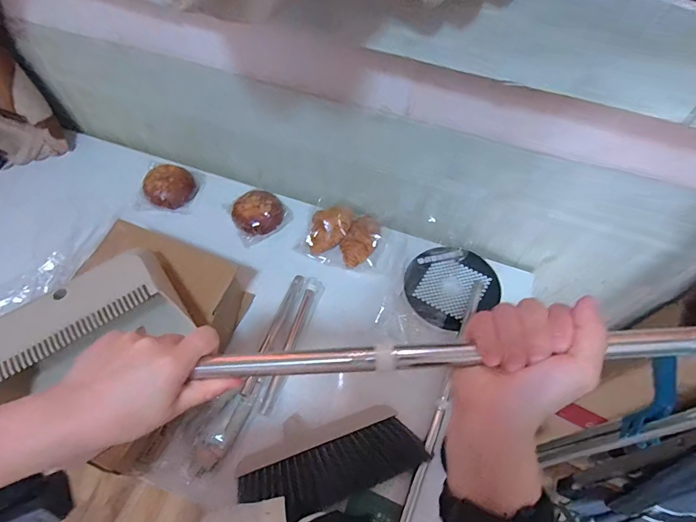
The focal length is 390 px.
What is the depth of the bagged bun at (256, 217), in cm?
80.2
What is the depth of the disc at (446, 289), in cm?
74.9
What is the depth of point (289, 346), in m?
0.69
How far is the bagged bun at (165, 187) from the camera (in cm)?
84.2
